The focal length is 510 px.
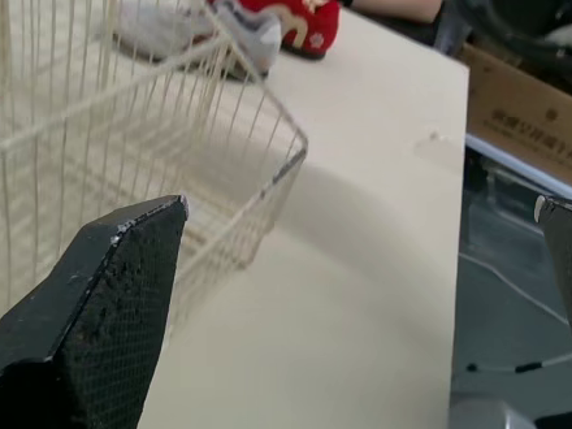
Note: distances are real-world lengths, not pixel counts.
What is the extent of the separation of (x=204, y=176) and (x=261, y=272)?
95 millimetres

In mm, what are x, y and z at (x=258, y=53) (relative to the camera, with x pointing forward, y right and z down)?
(499, -27, -159)

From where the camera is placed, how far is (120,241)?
0.07 metres

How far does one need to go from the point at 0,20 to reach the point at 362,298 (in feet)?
1.00

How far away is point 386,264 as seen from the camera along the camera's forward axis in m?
0.40

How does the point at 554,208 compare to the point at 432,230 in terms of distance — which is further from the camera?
the point at 432,230

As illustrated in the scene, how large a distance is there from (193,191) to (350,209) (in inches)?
5.19

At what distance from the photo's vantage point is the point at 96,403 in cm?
6.8

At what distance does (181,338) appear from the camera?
0.30 meters

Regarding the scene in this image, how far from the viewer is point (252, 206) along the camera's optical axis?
25.2 cm

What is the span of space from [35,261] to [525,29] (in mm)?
348

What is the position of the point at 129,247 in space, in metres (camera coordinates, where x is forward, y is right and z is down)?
(0.076, -0.022, 0.005)

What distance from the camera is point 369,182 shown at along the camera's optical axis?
1.539 feet

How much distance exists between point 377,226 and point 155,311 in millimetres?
357

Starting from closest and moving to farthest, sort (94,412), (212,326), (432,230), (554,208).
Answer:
(94,412) < (554,208) < (212,326) < (432,230)

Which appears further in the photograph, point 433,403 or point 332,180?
point 332,180

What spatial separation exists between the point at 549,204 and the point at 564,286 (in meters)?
0.02

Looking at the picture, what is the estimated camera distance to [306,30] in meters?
0.58

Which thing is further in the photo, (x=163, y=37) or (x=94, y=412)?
(x=163, y=37)

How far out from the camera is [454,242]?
0.45 meters

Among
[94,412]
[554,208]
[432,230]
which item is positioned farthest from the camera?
[432,230]

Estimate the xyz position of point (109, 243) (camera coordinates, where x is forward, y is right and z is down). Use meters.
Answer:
(0.073, -0.024, 0.004)

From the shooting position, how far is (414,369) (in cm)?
34.3
